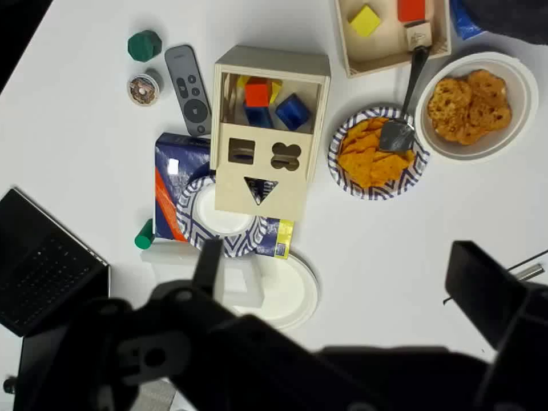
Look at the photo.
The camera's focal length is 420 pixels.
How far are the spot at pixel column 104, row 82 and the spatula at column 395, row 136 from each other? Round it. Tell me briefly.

It's about 47 centimetres.

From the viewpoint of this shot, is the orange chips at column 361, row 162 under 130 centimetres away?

Yes

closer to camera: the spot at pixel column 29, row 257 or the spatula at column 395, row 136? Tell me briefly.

The spatula at column 395, row 136, by the look of it.

